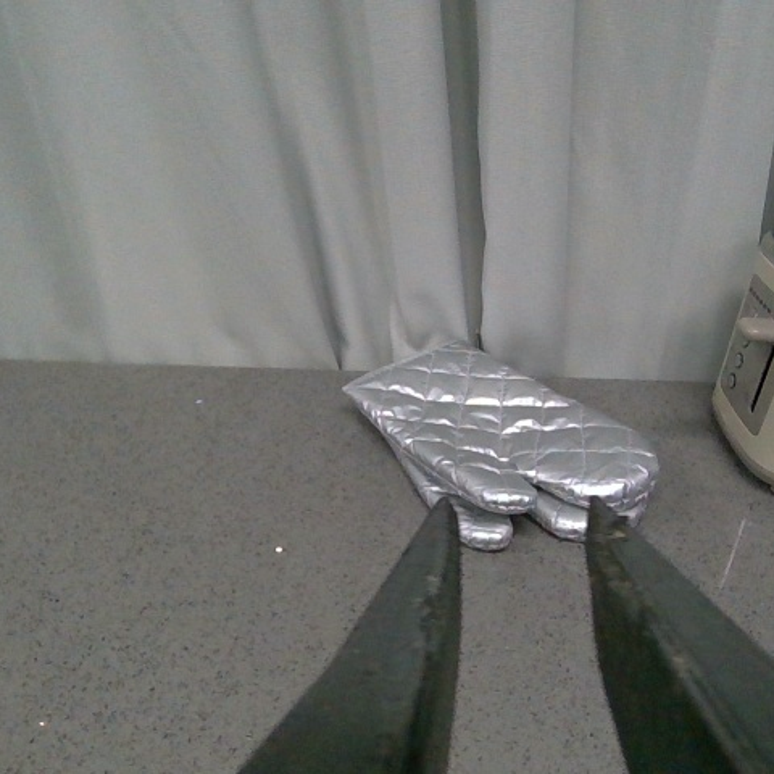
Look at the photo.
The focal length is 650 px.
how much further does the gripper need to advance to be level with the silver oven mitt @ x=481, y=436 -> roughly 37.3 cm
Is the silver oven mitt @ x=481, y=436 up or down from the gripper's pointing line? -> down
